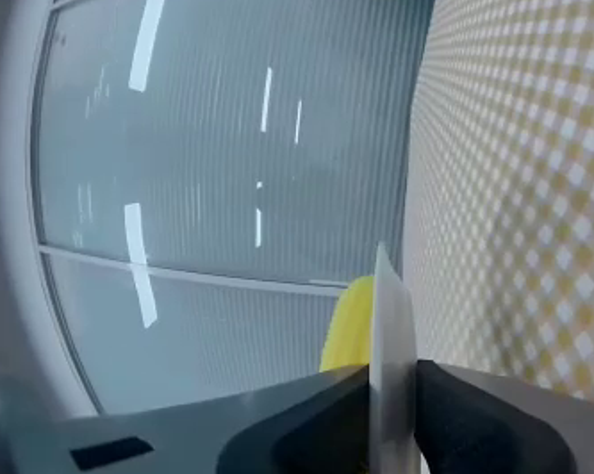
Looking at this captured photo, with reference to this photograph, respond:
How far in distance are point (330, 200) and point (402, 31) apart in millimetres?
556

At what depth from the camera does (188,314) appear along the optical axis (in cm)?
104.5

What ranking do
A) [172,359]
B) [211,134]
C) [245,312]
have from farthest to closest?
1. [172,359]
2. [245,312]
3. [211,134]

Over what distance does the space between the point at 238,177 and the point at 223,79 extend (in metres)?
0.30

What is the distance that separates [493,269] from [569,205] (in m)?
0.10

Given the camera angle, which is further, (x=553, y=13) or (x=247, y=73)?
(x=247, y=73)

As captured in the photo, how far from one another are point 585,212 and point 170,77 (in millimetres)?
1075

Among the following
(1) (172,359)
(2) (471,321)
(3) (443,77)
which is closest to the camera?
(2) (471,321)

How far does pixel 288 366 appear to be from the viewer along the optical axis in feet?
3.29

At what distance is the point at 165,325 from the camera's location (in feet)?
3.58

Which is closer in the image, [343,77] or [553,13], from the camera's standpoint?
[553,13]

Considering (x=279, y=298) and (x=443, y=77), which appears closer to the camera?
(x=443, y=77)

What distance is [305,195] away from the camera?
32.38 inches

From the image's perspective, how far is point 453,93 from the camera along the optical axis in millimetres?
291

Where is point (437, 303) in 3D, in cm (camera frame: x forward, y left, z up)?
(31.1, -17.7, -9.0)

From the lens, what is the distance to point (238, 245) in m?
0.92

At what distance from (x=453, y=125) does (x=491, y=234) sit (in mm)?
187

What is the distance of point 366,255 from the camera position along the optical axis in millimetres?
824

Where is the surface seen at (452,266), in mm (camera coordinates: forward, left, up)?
(269, -172, -35)

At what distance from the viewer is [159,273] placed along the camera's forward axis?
1026 millimetres

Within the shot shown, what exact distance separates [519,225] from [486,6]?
25.0 cm

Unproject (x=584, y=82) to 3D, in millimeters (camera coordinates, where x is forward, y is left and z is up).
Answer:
(70, -133, 81)

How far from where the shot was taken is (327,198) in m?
0.81
